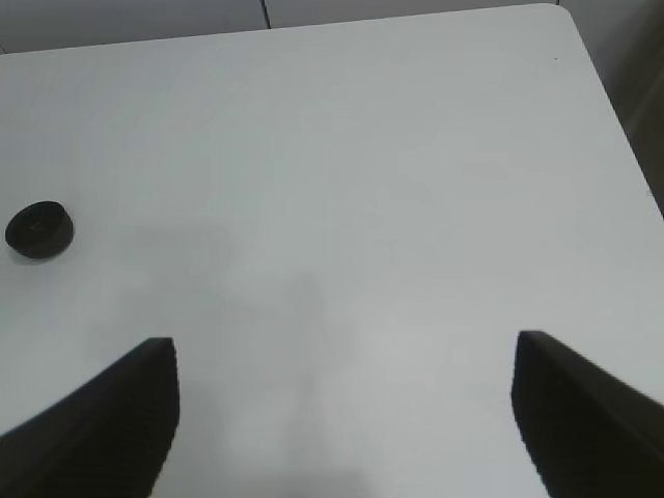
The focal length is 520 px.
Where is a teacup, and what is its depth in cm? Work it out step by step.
Location: (39, 230)
Edges: (26, 206), (52, 257)
Size in pixels = sqrt((52 - 26)**2 + (257 - 206)**2) = 57 px
True size ~ 5.0 cm
Distance = focal length * true size / size in pixels = 520 * 5.0 / 57 = 45.6 cm
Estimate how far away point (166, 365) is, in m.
0.112
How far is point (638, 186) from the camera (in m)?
0.432
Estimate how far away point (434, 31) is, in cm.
56.6
